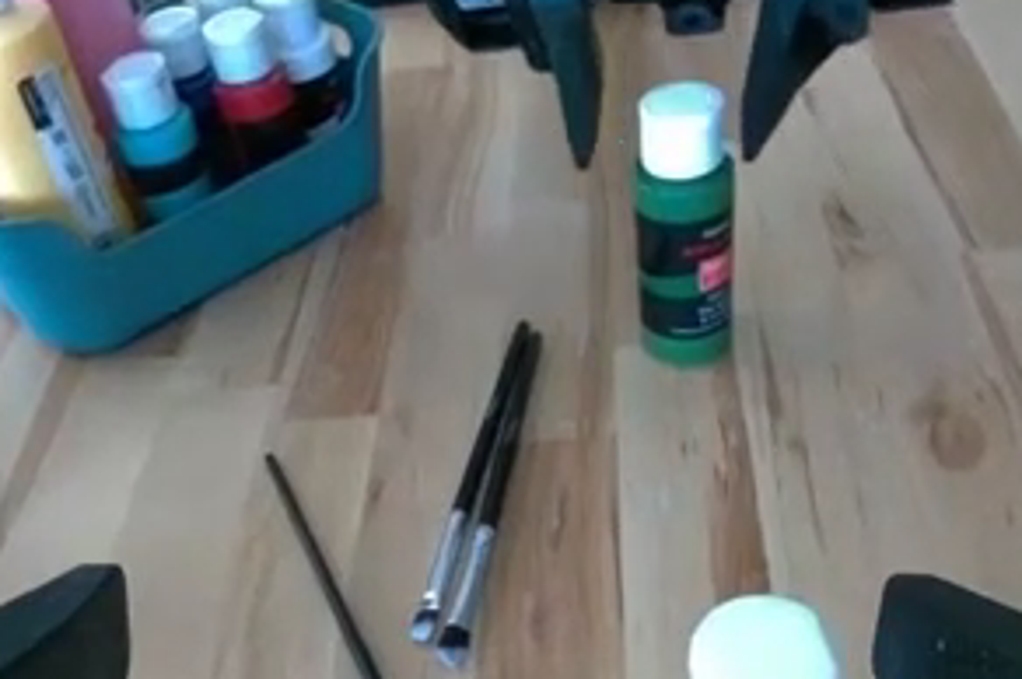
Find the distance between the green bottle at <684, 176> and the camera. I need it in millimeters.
367 millimeters
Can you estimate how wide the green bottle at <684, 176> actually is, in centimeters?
3.0 centimeters
